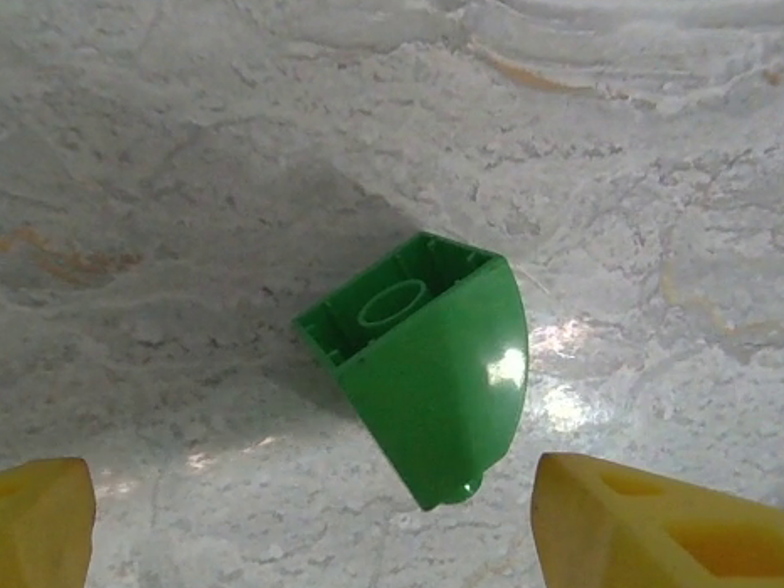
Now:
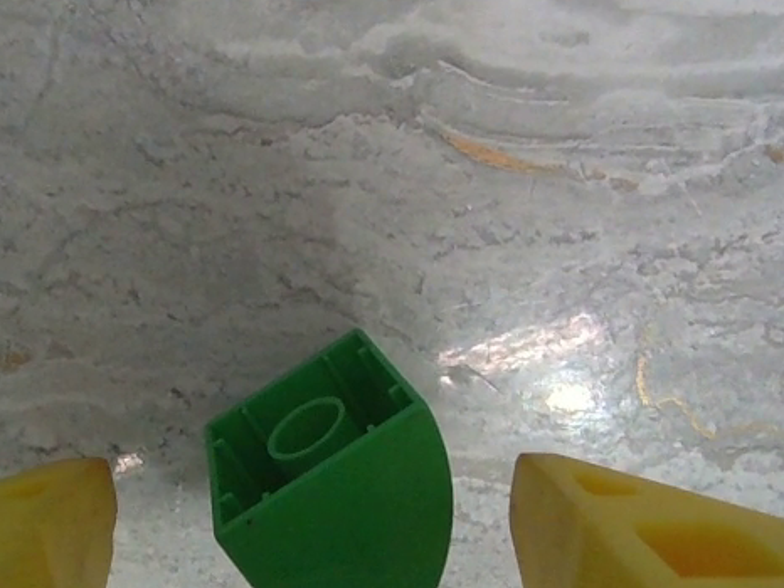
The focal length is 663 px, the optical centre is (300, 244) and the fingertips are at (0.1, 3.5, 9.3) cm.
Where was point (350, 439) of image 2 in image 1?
[437, 295]
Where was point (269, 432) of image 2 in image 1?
[357, 310]
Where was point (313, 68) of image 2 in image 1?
[381, 2]
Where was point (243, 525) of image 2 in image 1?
[356, 363]
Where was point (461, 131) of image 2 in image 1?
[506, 57]
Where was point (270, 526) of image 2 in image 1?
[377, 364]
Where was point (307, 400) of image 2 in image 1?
[389, 285]
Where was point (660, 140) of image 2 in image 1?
[673, 65]
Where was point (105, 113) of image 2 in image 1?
[206, 40]
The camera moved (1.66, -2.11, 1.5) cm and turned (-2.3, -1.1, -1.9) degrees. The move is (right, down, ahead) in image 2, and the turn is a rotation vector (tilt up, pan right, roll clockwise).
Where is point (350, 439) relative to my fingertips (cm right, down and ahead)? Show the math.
In image 1: (437, 295)
Lens distortion: small
Without the rotation = (437, 295) rotated by (2.3, 1.1, 1.9) degrees = (449, 273)
Shift in y = 273 − 439 = -166 px
Pixels from centre = 273 − 244 = 29 px
Depth = (focal length × move down − pixels from centre × move ahead) / shift = (663 × (-2.11) − 29 × 1.5) / (-166) = (-1398.93 − 43.5) / (-166) = -1442.43 / (-166) = 8.7 cm
Right of the camera = (x − centre x) × depth / focal length = (350 − 300) × 8.7 / 663 = 0.7 cm
Down from the camera = (y − centre y) × depth / focal length = (439 − 244) × 8.7 / 663 = 2.6 cm
From the fingertips = (right, down, depth) − fingertips = (0.7, 2.6, 8.7) − (0.1, 3.5, 9.3) = (0.6, -0.9, -0.6) cm
Between the fingers? maybe
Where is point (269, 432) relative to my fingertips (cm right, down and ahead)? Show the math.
In image 1: (357, 310)
Lens distortion: small
Without the rotation = (357, 310) rotated by (2.3, 1.1, 1.9) degrees = (368, 285)
Shift in y = 285 − 432 = -147 px
Pixels from centre = 285 − 244 = 41 px
Depth = (focal length × move down − pixels from centre × move ahead) / shift = (663 × (-2.11) − 41 × 1.5) / (-147) = (-1398.93 − 61.5) / (-147) = -1460.43 / (-147) = 9.9 cm
Right of the camera = (x − centre x) × depth / focal length = (269 − 300) × 9.9 / 663 = -0.5 cm
Down from the camera = (y − centre y) × depth / focal length = (432 − 244) × 9.9 / 663 = 2.8 cm
From the fingertips = (right, down, depth) − fingertips = (-0.5, 2.8, 9.9) − (0.1, 3.5, 9.3) = (-0.6, -0.7, 0.6) cm
Between the fingers? maybe
